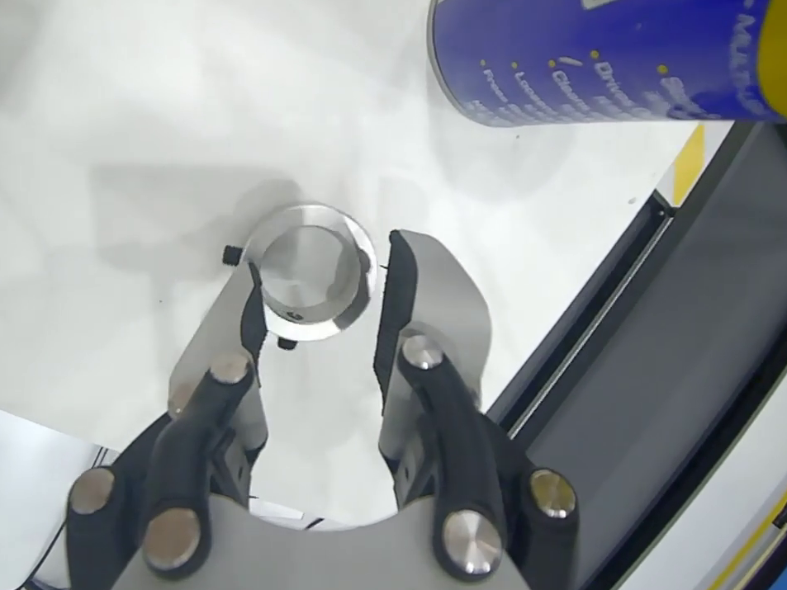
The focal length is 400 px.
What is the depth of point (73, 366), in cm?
14.6
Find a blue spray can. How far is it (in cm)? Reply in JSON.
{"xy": [608, 6], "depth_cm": 7.1}
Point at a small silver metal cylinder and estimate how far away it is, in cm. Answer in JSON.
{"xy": [310, 278], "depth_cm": 15.3}
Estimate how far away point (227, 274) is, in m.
0.148
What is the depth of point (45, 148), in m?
0.122
